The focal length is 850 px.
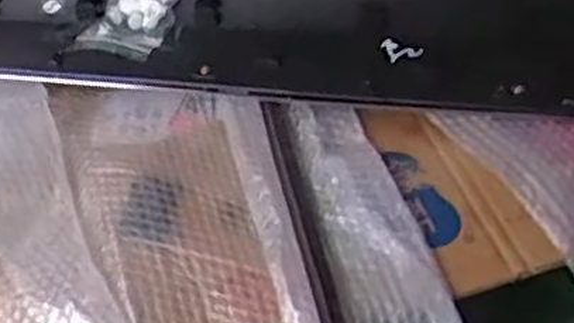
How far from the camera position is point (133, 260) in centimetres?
66.0

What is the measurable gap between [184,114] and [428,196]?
0.233 meters

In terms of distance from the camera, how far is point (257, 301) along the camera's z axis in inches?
25.68

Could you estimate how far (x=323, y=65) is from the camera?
749 mm

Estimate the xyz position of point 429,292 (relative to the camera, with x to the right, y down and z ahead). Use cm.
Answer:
(10.6, 9.8, 65.4)

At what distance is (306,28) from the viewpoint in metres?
0.770

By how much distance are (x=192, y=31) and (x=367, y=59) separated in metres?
0.165

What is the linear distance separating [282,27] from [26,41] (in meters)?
0.255

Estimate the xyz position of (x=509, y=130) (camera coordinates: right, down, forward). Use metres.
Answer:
(0.178, -0.026, 0.702)

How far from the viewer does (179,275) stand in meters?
0.657

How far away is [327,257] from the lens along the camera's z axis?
26.64 inches

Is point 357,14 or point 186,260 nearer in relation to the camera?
point 186,260

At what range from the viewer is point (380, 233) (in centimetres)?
67.7

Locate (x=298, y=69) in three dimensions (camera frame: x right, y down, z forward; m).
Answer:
(0.010, -0.081, 0.747)

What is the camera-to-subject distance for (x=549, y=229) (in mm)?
656

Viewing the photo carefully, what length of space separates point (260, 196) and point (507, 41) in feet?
0.879

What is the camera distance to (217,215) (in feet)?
2.294

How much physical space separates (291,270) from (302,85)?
0.567ft

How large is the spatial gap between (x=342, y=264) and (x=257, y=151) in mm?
123

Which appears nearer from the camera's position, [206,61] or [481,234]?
[481,234]

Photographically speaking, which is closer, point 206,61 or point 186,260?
point 186,260
